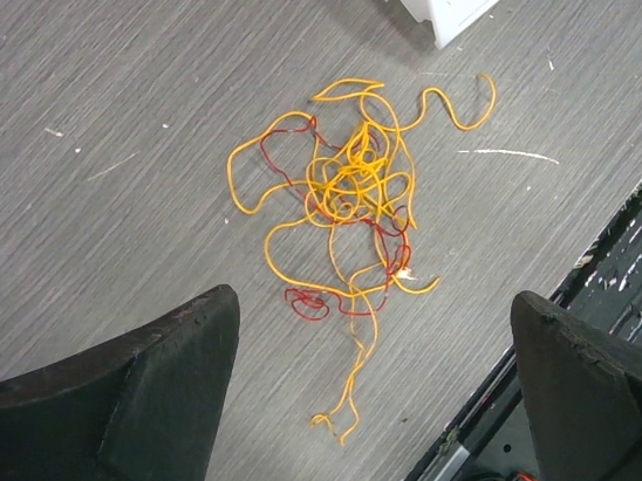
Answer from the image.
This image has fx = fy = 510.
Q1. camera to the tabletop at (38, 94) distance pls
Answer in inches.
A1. 13.3 in

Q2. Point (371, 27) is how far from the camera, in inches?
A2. 13.7 in

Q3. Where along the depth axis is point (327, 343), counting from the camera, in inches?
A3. 14.1 in

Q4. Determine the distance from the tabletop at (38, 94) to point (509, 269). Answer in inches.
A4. 13.3 in

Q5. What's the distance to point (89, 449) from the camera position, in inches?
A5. 3.1 in

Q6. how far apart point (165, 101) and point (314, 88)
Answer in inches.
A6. 3.8 in

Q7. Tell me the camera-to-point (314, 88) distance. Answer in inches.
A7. 13.7 in

